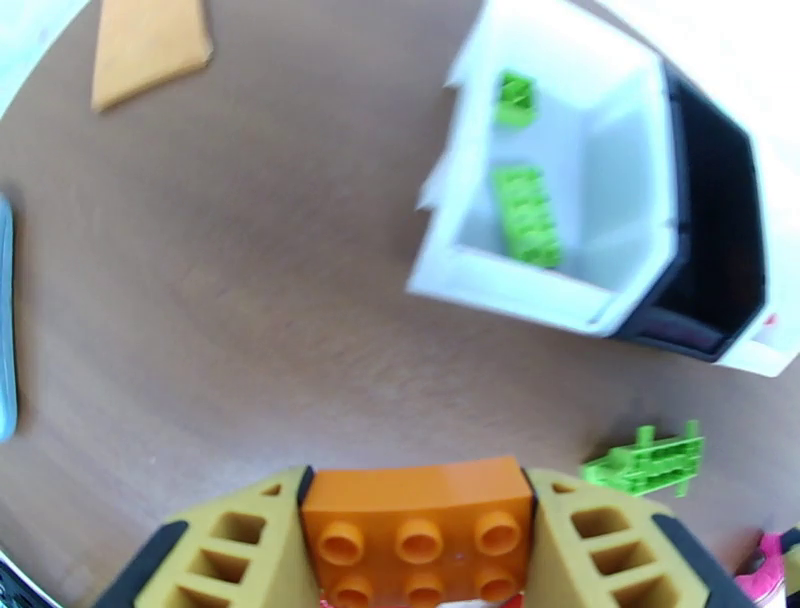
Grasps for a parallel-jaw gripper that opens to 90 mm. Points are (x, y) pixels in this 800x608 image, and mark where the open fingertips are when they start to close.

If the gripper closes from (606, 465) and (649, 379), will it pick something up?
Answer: No

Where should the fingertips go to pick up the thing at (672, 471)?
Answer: [[630, 500], [659, 420]]

